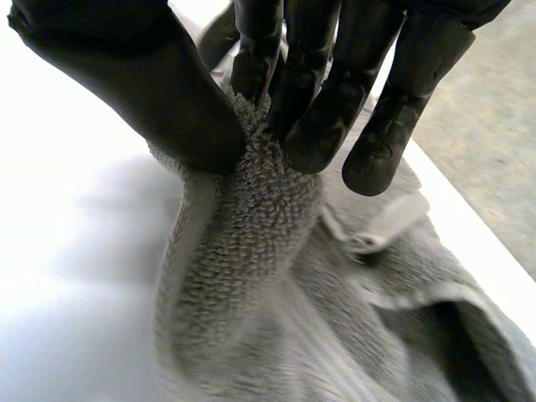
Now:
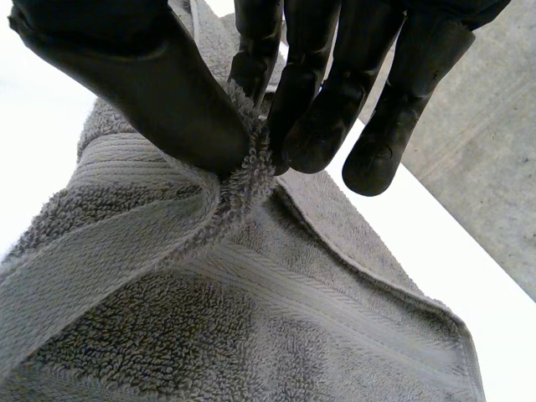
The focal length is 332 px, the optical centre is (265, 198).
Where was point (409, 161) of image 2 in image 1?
[521, 254]
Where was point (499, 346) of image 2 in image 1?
out of view
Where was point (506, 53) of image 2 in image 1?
out of view
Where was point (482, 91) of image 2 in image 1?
out of view
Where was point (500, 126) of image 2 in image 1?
out of view
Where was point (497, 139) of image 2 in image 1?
out of view
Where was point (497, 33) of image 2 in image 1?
out of view
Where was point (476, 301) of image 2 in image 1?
out of view
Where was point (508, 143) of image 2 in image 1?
out of view
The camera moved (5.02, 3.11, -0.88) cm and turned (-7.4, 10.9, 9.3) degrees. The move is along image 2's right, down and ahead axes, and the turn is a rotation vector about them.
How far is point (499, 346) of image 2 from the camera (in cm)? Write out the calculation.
Match in image 1: out of view, so can't triangulate
Estimated depth ≈ 40.1 cm
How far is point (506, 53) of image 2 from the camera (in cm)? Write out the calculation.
Match in image 1: out of view, so can't triangulate
Estimated depth ≈ 58.3 cm
